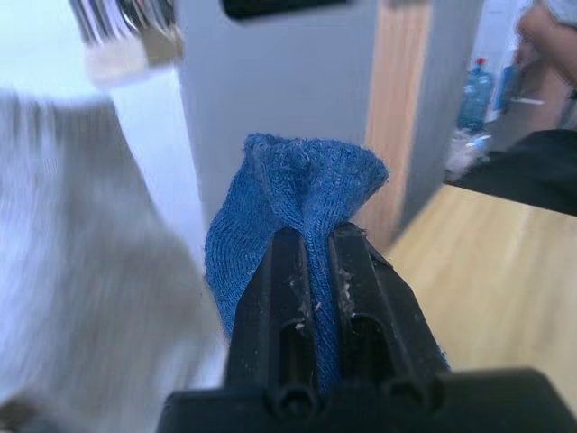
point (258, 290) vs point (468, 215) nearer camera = point (258, 290)
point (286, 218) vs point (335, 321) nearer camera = point (335, 321)
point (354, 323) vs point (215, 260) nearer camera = point (354, 323)
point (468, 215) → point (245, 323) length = 374 millimeters
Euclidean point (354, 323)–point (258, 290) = 20 millimeters
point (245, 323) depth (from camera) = 65 millimeters
